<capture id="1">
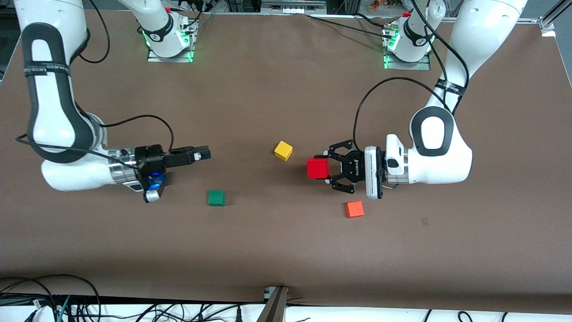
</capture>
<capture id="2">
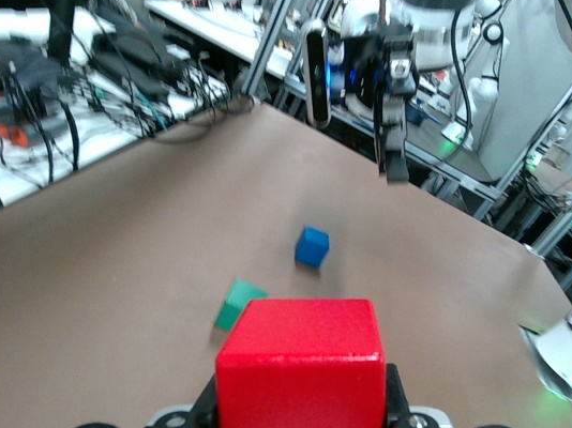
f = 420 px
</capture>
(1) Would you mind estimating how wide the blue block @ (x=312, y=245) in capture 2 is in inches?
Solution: Side to side, the width of the blue block @ (x=312, y=245) in capture 2 is about 2.3 inches.
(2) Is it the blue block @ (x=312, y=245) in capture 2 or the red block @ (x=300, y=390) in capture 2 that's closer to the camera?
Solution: Between the red block @ (x=300, y=390) in capture 2 and the blue block @ (x=312, y=245) in capture 2, the nearer to the camera turns out to be the red block.
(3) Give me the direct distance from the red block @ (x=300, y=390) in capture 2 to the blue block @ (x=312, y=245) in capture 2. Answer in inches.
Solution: Going straight from the red block @ (x=300, y=390) in capture 2 to the blue block @ (x=312, y=245) in capture 2 covers 24.4 inches.
